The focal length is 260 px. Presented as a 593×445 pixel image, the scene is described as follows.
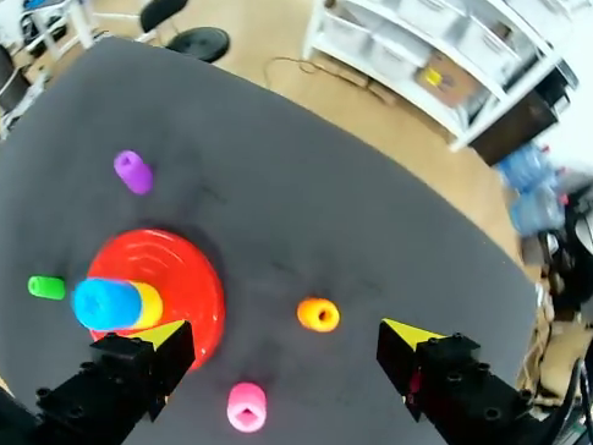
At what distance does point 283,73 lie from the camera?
1.295m

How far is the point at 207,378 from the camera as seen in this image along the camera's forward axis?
23.4cm

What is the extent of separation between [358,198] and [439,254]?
141 mm

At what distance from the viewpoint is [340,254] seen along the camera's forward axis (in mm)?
300

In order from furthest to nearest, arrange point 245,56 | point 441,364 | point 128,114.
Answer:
point 245,56 > point 128,114 > point 441,364

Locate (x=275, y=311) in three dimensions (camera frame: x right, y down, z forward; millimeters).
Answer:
(-23, 96, 270)

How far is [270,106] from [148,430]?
0.467 metres

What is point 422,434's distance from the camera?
0.234 metres

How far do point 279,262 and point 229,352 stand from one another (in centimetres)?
11.7

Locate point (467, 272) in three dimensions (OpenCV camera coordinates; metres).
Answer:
(0.256, 0.071, 0.320)

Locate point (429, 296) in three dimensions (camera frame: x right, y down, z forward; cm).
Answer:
(17.7, 9.6, 30.0)

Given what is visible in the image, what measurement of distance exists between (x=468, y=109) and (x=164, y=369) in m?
1.821

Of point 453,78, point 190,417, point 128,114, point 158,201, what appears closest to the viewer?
point 190,417

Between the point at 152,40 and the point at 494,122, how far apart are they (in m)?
2.286

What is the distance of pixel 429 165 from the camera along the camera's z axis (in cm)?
125.9

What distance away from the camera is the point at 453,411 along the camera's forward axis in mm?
45

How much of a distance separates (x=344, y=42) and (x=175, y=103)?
1226 mm

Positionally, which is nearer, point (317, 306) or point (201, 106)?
point (317, 306)

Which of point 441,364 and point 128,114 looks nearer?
point 441,364

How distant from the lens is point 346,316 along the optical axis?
27.8 centimetres

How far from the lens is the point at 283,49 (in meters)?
1.364

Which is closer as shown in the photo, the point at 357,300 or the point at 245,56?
the point at 357,300

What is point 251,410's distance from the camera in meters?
0.186
